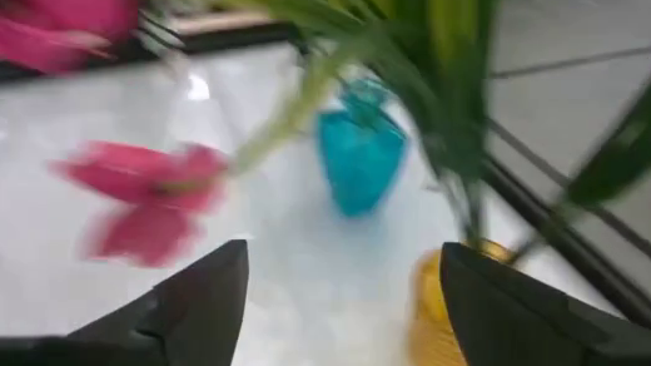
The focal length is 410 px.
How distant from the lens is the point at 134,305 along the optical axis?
66 mm

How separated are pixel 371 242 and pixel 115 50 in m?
0.522

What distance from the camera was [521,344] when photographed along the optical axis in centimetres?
7.4

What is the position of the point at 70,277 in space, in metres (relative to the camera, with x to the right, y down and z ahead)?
(-0.219, 0.081, 0.337)

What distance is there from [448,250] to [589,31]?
349.2cm

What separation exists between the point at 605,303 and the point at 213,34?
0.664 metres

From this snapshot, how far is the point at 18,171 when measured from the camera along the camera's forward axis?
438 millimetres

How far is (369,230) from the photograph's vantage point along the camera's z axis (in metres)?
0.392

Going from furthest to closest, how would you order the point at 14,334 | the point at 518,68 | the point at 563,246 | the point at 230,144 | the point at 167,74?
the point at 518,68 > the point at 167,74 > the point at 230,144 > the point at 563,246 > the point at 14,334

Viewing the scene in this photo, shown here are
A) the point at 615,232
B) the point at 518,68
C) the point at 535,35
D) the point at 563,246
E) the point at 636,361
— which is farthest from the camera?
the point at 535,35

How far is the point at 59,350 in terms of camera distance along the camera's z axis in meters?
0.035

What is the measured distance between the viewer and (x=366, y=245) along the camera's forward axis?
37.8 centimetres

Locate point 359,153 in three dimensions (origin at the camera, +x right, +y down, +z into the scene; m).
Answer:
(0.029, -0.025, 0.350)

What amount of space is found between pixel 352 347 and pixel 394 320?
0.042m

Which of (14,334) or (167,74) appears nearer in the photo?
(14,334)

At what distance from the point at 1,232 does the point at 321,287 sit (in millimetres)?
308

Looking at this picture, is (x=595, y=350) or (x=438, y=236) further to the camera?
(x=438, y=236)

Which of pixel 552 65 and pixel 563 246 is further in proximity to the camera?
pixel 552 65

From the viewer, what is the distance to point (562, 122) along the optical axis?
205.8 cm

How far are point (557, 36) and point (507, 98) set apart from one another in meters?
1.003

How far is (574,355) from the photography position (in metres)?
0.062

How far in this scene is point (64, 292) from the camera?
32.6cm

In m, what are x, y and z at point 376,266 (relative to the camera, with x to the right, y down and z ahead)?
(0.044, 0.074, 0.360)
